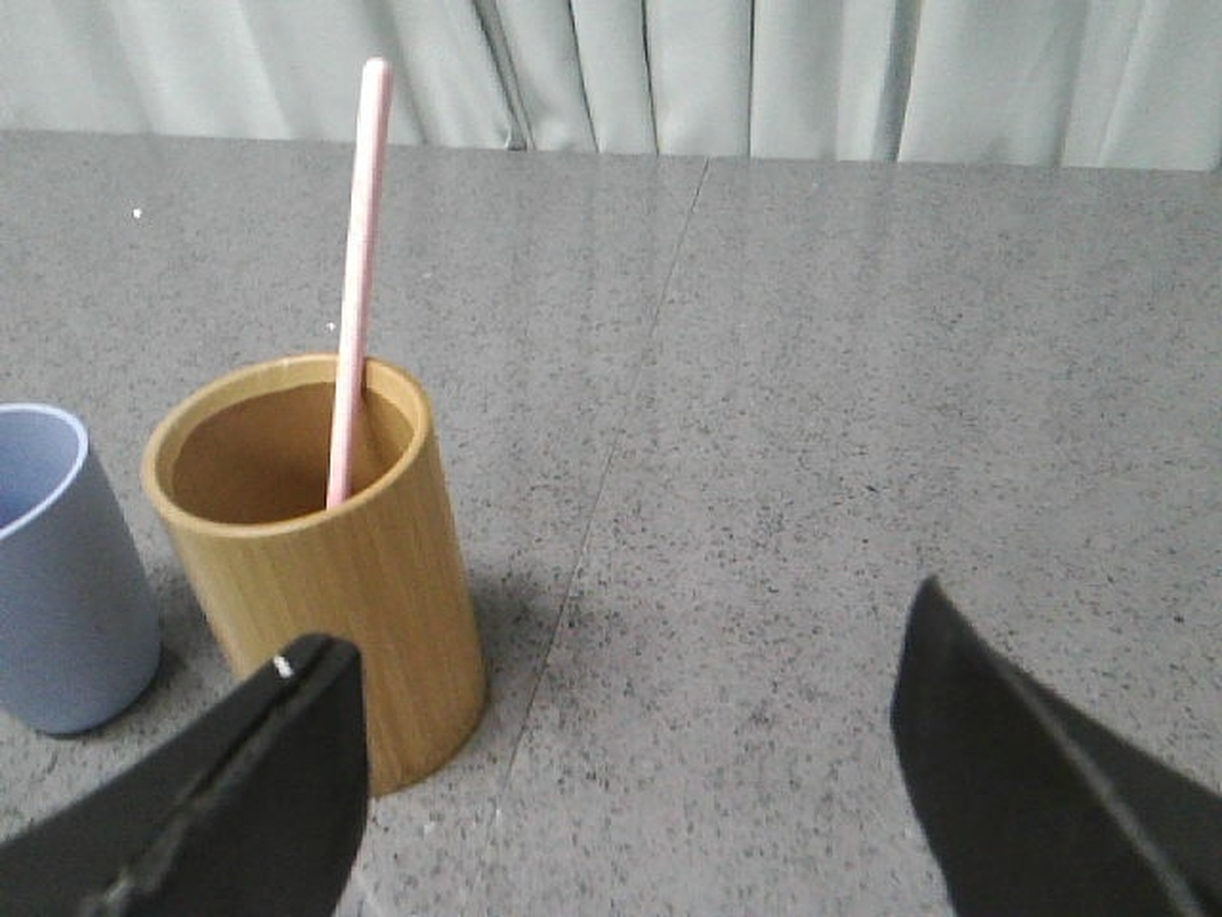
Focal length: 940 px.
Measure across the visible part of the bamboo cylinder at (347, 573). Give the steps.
Physical span ≈ 15.0 cm
Endpoints: (249, 367), (440, 765)
Apparent span = √((440 - 249)² + (765 - 367)²) = 441 px
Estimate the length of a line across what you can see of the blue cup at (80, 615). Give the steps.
Physical span ≈ 11.7 cm
Endpoints: (80, 423), (80, 730)
Apparent span = 730 - 423 = 307 px
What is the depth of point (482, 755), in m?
0.337
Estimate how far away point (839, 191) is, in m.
0.666
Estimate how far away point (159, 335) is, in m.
0.571
